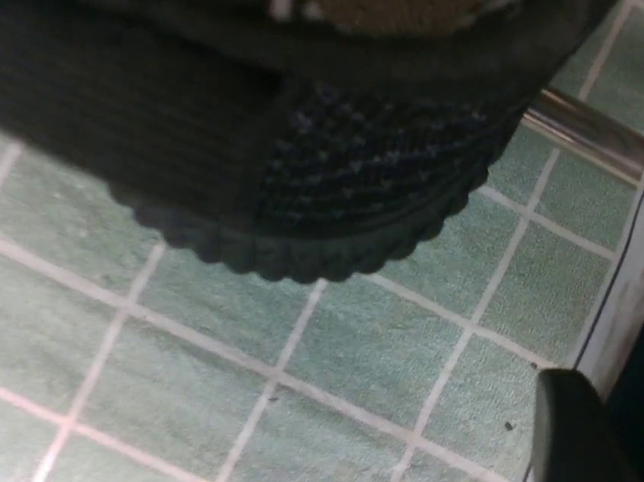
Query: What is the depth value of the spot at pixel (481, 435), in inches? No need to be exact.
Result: 8 in
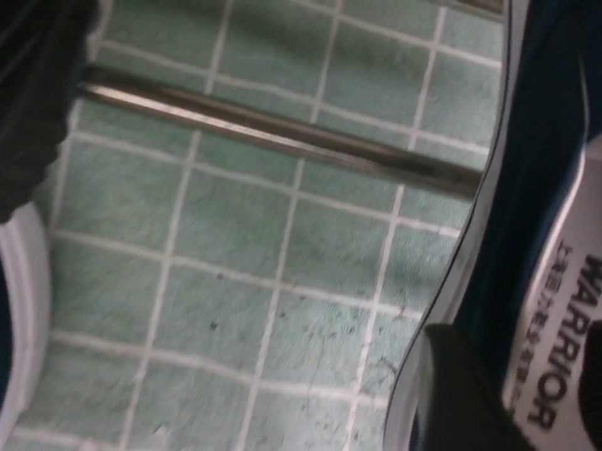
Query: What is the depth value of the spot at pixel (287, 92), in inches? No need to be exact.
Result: 10 in
